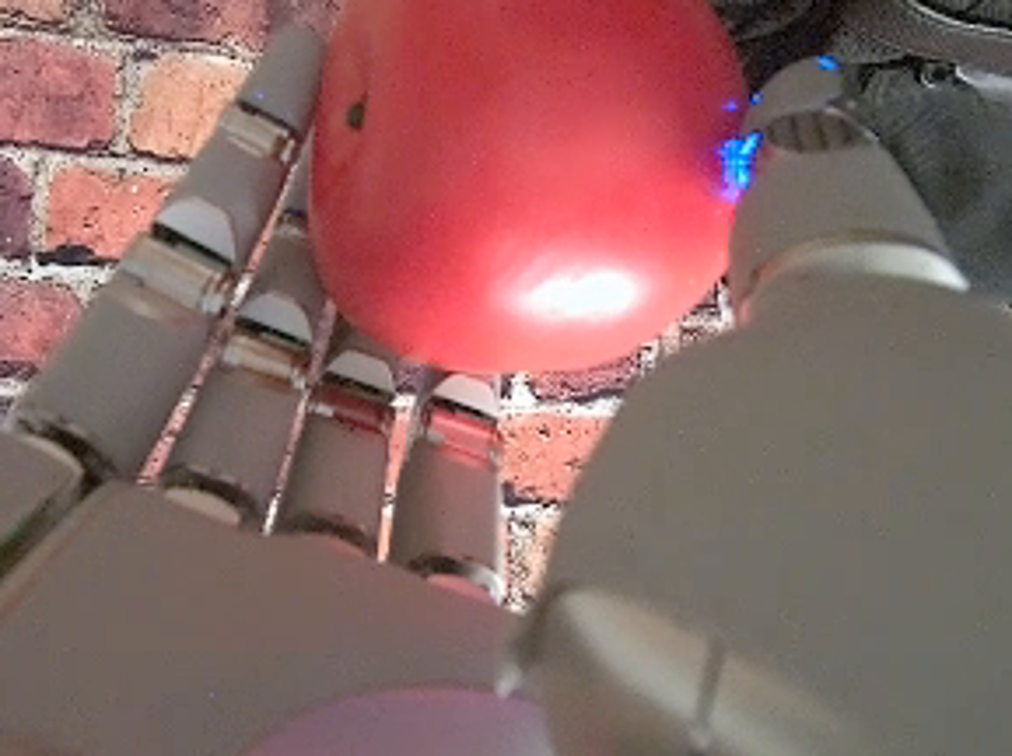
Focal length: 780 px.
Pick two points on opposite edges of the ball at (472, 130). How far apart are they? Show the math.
Real span ≈ 6.1 cm
Edge pixels: (317, 117), (718, 153)
Apparent span = √((718 - 317)² + (153 - 117)²) = 403 px
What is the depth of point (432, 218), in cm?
11.2
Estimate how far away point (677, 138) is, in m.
0.108
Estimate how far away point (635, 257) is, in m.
0.111
